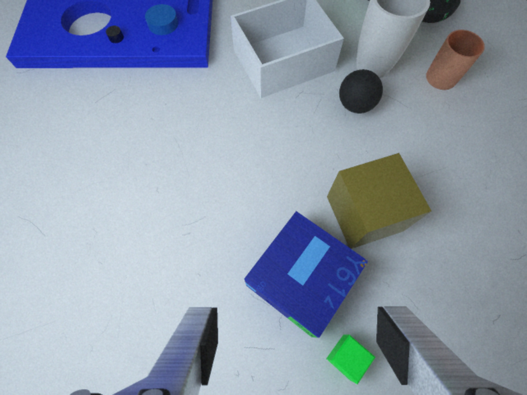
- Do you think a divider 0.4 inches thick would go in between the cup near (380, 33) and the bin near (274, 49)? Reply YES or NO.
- YES
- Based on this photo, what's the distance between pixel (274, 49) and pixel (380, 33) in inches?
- around 4.5 inches
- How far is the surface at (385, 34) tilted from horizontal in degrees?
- around 89 degrees
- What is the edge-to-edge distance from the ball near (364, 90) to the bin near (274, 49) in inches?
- around 1.1 inches
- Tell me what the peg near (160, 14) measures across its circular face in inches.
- around 1.2 inches
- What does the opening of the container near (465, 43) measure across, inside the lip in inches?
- around 1.2 inches
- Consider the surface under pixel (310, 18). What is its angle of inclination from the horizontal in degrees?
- around 90 degrees
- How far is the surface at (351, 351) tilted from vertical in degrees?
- around 90 degrees
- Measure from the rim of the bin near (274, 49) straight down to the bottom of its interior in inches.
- around 1.5 inches
